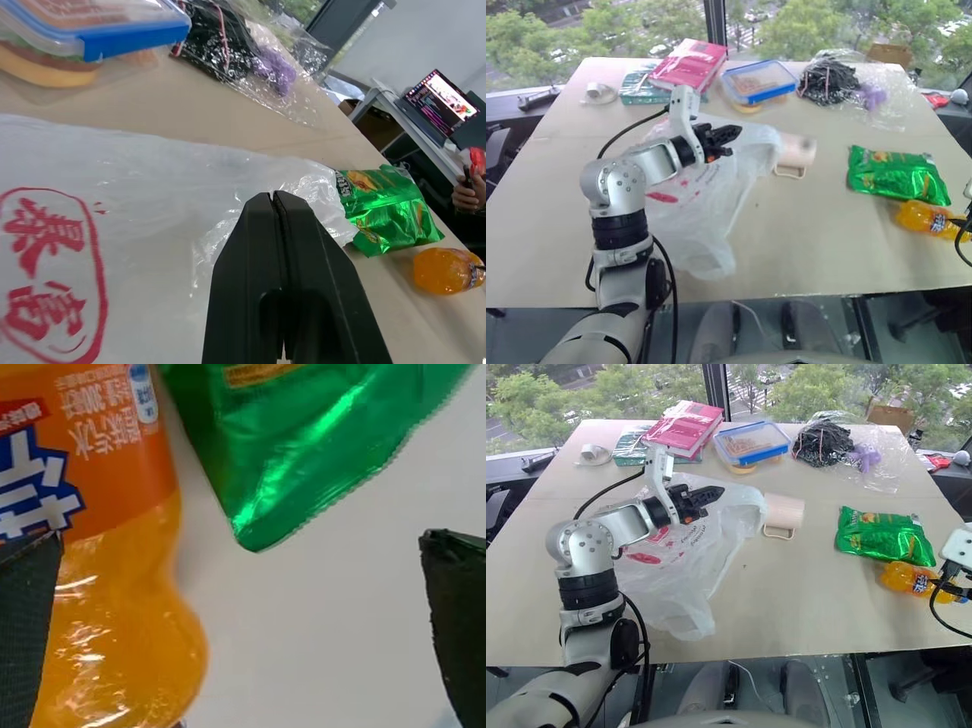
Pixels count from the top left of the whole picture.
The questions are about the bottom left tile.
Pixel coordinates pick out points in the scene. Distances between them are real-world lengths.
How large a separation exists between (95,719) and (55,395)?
7.5cm

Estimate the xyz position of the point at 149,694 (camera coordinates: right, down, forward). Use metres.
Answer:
(-0.023, 0.037, 0.130)

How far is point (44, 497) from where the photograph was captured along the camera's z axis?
0.102 meters

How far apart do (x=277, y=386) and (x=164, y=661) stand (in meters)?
0.076

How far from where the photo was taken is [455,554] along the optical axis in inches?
3.68

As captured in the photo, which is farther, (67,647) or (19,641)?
(67,647)

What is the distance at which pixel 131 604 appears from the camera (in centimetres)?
12.4

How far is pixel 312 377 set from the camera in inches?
5.41

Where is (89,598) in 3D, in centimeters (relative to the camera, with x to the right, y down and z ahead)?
(-3.4, 1.1, 11.2)

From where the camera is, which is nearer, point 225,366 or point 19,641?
point 19,641

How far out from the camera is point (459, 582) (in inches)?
3.58

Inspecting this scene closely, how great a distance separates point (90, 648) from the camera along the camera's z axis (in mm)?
118

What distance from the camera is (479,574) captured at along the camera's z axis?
84 millimetres

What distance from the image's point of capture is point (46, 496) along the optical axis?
4.00 inches

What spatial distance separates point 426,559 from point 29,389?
84 mm
